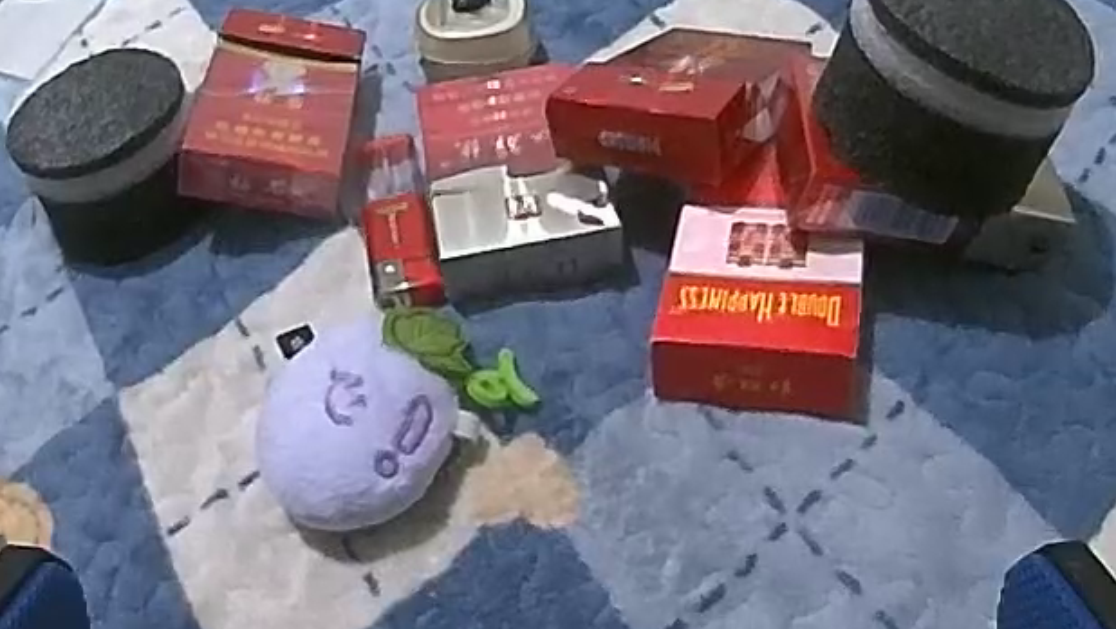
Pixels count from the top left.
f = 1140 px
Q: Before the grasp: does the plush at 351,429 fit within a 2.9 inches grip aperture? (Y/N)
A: Y
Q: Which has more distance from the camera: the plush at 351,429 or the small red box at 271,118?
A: the small red box
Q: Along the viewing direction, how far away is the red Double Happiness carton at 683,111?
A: 14.3 inches
